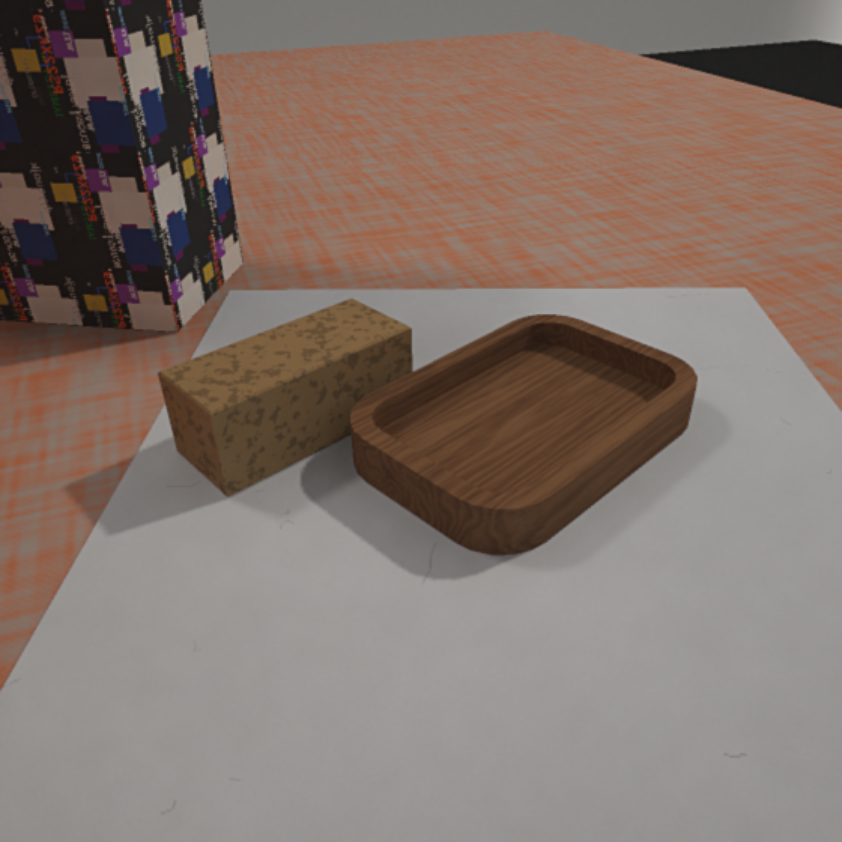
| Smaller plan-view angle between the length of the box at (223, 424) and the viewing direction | 48 degrees |
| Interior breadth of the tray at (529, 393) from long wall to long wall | 0.069 m |
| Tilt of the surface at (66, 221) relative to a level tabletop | 90 degrees |
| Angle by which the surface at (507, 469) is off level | 0 degrees |
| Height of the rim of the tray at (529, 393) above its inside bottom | 0.011 m |
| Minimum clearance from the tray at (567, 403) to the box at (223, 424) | 0.004 m |
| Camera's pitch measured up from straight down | 56 degrees |
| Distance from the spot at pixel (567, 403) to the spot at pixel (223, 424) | 0.131 m |
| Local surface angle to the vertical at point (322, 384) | 0 degrees |
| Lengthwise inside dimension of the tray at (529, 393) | 0.109 m |
